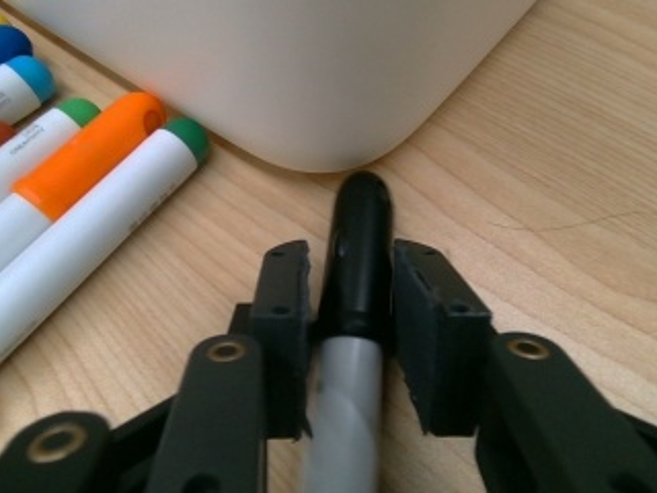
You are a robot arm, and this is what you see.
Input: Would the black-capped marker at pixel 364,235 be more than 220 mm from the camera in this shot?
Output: No
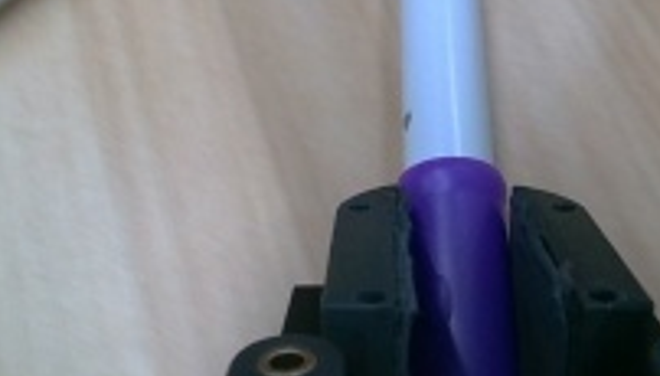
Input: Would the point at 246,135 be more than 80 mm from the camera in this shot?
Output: Yes
